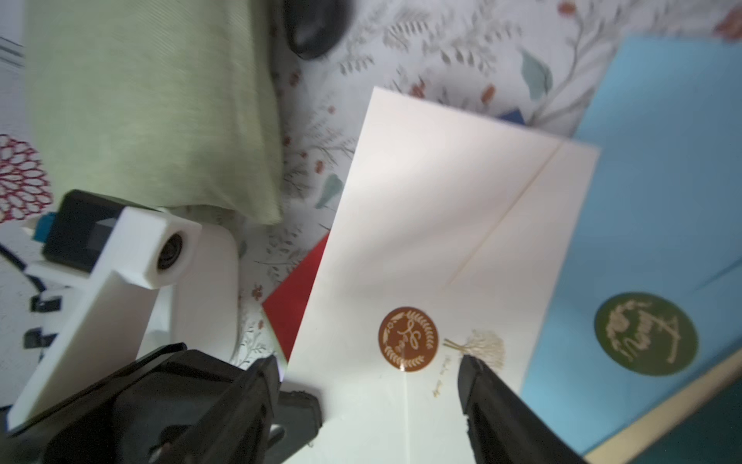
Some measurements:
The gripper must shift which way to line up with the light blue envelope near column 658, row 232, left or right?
right
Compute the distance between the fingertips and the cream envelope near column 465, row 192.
0.082 m
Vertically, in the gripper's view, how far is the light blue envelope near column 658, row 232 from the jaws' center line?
up 0.037 m
